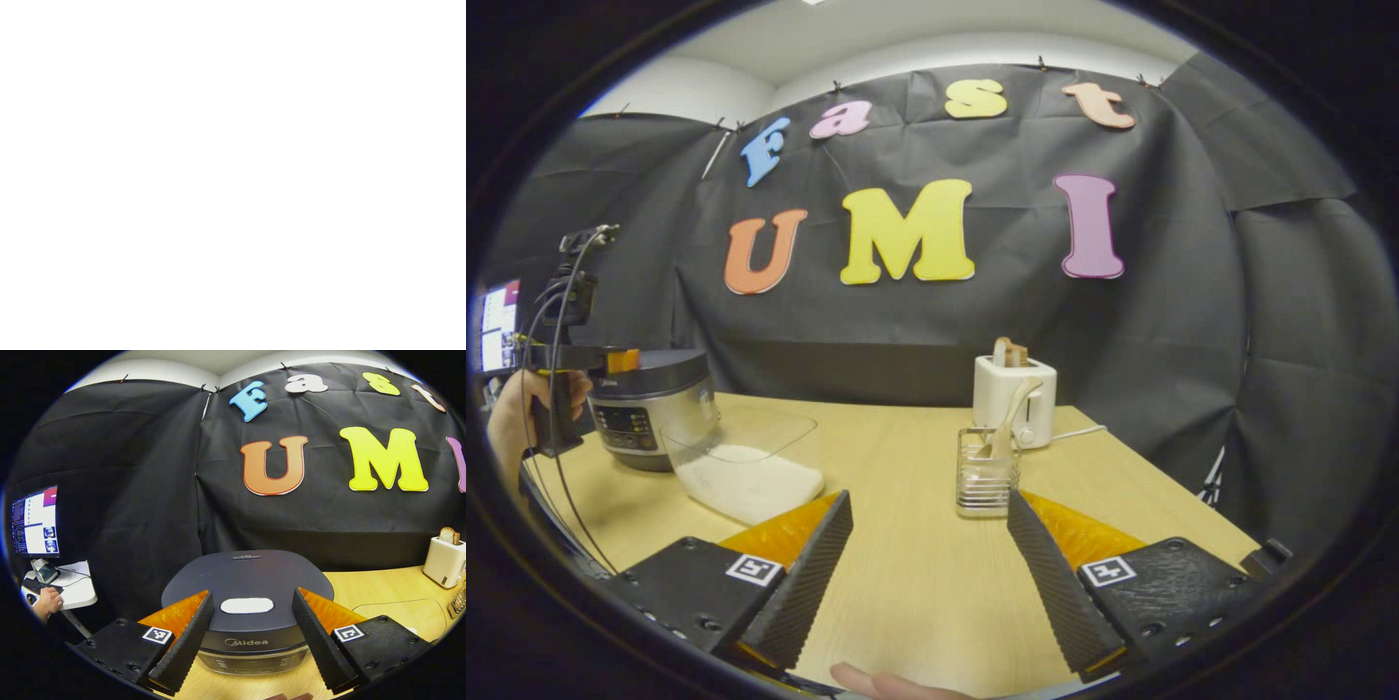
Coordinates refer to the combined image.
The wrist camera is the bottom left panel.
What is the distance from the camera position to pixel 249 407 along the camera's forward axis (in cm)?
65.9

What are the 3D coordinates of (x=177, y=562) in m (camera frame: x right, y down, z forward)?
(-0.289, 0.216, 0.793)

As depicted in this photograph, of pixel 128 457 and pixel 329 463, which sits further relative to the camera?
pixel 128 457

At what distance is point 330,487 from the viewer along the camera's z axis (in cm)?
48.5

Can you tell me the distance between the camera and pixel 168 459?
2.458 ft

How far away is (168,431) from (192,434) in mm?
156

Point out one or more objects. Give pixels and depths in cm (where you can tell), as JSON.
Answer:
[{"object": "dark rice cooker", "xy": [246, 585], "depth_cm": 17.4}, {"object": "toaster", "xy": [445, 562]}, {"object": "monitor", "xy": [35, 522]}]

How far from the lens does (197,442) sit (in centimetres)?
81.9

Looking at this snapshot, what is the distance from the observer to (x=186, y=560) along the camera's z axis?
812 mm

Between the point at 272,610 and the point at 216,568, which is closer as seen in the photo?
the point at 272,610

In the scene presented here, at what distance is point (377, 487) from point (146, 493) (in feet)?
3.179

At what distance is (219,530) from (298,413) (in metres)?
0.734

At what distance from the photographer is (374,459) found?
355 millimetres

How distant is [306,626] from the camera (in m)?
0.087

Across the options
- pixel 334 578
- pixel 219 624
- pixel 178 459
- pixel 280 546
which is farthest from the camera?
pixel 178 459

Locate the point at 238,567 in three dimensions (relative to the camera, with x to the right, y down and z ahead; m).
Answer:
(0.007, 0.065, 0.217)

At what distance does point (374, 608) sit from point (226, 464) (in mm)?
834

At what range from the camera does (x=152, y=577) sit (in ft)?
2.417
